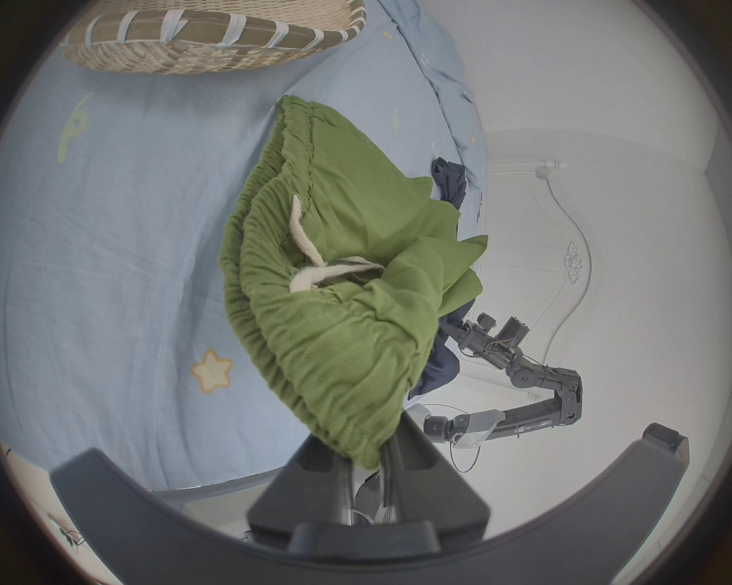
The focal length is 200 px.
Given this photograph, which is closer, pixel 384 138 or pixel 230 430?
pixel 230 430

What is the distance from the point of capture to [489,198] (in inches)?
41.68

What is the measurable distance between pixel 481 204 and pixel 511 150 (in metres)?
0.630

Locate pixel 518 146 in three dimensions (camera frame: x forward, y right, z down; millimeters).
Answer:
(1046, 1161, -1116)

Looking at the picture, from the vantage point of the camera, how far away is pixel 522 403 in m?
0.716

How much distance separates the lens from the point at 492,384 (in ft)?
2.715

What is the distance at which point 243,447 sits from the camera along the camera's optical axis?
0.145 metres

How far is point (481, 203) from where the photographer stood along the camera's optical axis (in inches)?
42.42

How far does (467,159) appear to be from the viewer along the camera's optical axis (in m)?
0.652

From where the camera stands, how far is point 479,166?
2.308 feet

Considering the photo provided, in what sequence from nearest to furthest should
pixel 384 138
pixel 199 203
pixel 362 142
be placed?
pixel 199 203
pixel 362 142
pixel 384 138

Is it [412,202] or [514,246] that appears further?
[514,246]

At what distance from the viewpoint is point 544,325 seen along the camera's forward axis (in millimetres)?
745

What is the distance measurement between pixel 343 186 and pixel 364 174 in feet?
0.155

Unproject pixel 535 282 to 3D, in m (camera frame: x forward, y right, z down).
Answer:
(0.812, 0.860, -0.056)

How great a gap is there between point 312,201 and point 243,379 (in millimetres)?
161

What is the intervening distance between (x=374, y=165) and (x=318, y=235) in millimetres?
131

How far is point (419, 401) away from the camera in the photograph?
72.2 cm

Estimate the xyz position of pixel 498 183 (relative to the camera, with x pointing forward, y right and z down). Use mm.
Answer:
(1035, 863, -713)

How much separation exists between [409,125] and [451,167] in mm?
179

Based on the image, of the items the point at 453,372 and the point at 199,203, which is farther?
the point at 453,372

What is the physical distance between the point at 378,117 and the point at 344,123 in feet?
0.392

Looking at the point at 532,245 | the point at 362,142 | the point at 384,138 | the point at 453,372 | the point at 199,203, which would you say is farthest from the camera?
the point at 532,245
